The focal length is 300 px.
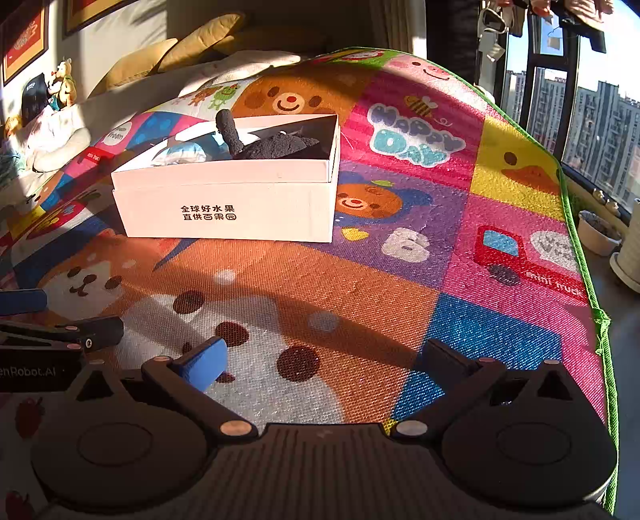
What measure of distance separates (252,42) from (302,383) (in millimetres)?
1132

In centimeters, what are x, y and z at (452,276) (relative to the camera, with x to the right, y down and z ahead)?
(9.3, 0.5, 20.3)

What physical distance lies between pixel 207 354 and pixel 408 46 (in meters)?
0.861

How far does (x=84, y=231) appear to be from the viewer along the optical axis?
0.260 m

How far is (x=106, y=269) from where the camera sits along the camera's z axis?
8.14 inches

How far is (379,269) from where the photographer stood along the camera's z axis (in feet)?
0.684

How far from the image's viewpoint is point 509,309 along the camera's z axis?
17.5 cm

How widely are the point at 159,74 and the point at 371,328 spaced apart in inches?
51.05

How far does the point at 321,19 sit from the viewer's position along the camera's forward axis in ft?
2.769

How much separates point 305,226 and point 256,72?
76.7 centimetres

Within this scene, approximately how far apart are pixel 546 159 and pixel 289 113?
1.323 ft

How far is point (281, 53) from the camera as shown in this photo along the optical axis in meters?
0.762

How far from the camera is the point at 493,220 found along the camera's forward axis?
274 millimetres

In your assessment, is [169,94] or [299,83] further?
[169,94]

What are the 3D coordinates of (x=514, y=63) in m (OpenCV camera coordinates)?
(2.108, -2.284, 2.193)

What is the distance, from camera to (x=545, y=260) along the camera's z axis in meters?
0.222

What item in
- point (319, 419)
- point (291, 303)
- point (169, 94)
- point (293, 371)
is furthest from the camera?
point (169, 94)

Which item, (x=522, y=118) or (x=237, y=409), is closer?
(x=237, y=409)

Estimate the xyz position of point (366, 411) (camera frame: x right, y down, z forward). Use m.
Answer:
(0.020, 0.066, 0.127)

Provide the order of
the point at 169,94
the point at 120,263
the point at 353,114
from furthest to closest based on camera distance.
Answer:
the point at 169,94 → the point at 353,114 → the point at 120,263

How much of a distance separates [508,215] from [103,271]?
406mm

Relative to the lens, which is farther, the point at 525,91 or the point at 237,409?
the point at 525,91

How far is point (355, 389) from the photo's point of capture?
13.6cm
